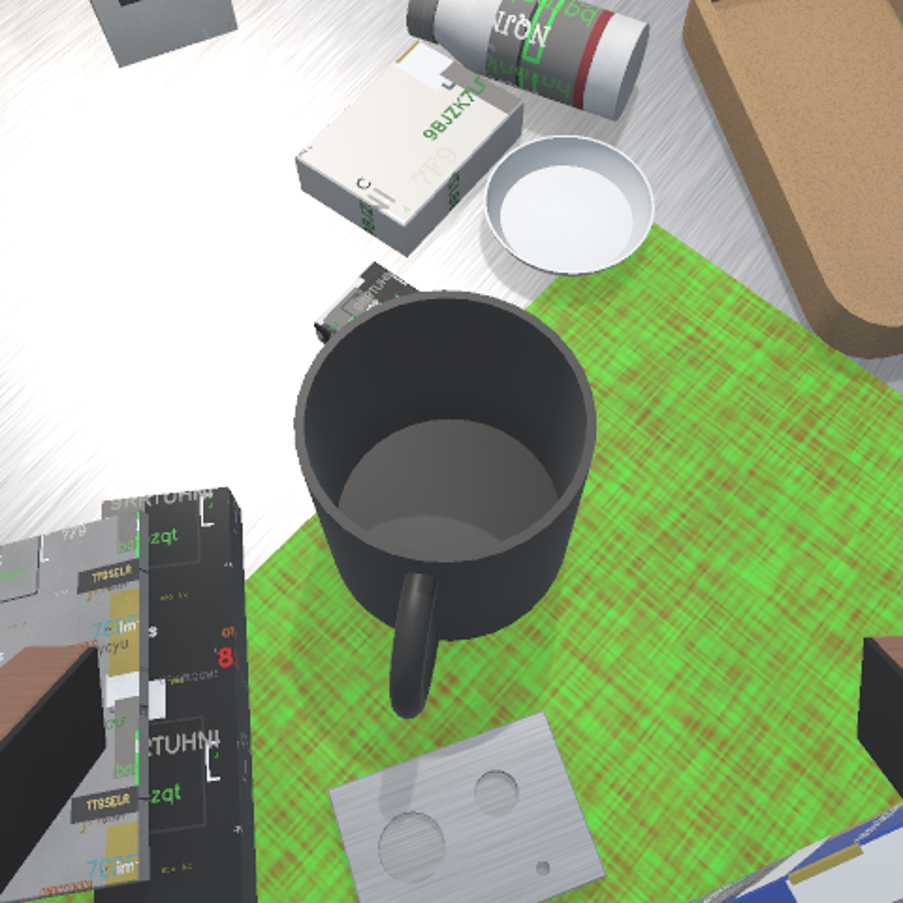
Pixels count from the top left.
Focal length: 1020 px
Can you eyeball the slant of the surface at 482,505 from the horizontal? 0 deg.
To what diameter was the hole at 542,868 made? 0.5 cm.
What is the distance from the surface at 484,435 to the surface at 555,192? 12.3 cm.
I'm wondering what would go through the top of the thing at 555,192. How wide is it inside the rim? 7.1 cm.
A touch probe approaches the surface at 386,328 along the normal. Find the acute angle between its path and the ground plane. 0 deg.
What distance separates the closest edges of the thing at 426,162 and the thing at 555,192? 0.8 cm.
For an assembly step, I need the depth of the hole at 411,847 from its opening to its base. 0.4 cm.
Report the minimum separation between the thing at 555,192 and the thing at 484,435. 6.7 cm.
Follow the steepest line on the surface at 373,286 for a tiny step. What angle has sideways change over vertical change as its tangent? 90 deg.
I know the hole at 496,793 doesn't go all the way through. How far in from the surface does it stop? 0.4 cm.
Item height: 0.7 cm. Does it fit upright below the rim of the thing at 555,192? Yep.
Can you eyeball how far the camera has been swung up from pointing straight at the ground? 24 deg.
